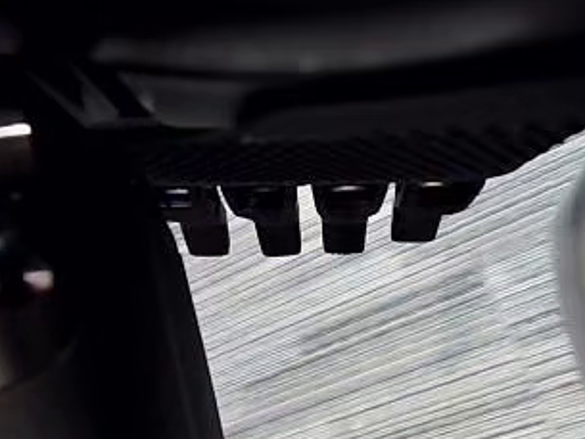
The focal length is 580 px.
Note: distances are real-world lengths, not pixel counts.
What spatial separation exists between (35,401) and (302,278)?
1.975 feet

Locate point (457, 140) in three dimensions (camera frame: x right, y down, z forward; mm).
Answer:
(18, -8, 65)

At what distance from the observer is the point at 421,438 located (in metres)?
0.549

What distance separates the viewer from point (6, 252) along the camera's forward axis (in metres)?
0.043

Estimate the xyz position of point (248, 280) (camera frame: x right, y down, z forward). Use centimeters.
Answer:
(-5.1, 7.2, 66.4)

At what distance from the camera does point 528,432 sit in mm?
515

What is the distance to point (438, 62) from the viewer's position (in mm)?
51

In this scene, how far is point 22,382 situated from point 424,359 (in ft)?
1.849

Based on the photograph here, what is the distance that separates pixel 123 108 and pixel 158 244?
0.016 m

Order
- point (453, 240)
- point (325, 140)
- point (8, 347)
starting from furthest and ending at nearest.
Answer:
point (453, 240) → point (325, 140) → point (8, 347)

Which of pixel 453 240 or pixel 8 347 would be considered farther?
pixel 453 240

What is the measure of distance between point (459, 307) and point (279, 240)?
0.478 metres

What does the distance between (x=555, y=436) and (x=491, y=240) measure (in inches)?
7.59

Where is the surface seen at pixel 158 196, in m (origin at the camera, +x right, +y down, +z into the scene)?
(-0.017, -0.003, 0.073)

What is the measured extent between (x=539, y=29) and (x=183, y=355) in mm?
45

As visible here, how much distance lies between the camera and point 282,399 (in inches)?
24.16

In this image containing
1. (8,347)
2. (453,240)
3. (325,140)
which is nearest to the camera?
(8,347)

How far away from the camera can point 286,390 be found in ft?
2.016

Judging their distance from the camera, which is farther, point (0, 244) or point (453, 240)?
point (453, 240)

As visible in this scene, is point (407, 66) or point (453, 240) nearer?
point (407, 66)

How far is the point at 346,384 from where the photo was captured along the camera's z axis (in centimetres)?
59.2

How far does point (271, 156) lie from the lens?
65 mm

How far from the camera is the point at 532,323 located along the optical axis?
1.769 feet
